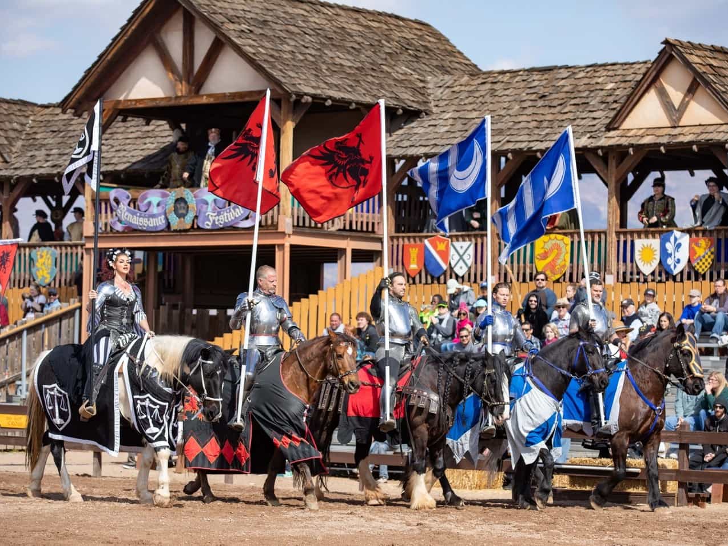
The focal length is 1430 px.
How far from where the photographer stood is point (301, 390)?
48.9 ft

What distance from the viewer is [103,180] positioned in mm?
30866

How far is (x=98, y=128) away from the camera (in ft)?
57.7

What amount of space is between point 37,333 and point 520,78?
10623 mm

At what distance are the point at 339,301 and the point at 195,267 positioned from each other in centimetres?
683

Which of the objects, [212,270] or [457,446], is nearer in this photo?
[457,446]

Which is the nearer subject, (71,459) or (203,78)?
(71,459)

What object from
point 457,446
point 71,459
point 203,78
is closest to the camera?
point 457,446

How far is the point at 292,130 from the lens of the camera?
2579cm

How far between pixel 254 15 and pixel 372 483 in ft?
46.9

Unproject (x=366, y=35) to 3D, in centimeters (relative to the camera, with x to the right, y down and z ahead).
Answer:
(6, -496, 2972)

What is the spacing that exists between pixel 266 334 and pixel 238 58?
11.9 meters

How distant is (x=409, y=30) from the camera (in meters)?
31.7

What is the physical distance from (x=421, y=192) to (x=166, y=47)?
224 inches

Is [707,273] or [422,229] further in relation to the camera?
[422,229]

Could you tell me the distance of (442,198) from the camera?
1687 cm

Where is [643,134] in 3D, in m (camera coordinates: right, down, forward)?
(4.72, -2.34, 24.06)

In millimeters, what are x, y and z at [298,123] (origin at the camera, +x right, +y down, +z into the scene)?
(-1308, -2969, 28353)

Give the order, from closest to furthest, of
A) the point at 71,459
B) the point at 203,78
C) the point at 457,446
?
the point at 457,446 → the point at 71,459 → the point at 203,78

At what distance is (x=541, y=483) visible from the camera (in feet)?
50.6

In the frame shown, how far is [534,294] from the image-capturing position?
21936 millimetres

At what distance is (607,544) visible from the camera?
40.6ft

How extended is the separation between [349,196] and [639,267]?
28.9 ft
